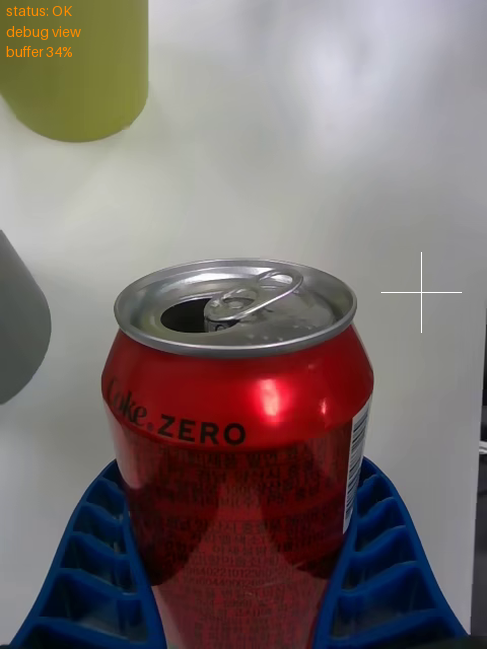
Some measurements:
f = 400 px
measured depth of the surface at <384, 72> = 52.6 cm.
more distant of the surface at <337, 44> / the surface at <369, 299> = The surface at <337, 44>.
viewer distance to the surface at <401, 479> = 37.8 cm.
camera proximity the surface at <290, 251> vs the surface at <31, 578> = The surface at <31, 578>.
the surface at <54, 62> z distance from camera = 33.1 cm.
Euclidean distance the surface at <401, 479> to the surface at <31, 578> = 33.2 cm.
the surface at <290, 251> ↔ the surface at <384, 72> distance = 30.6 cm.
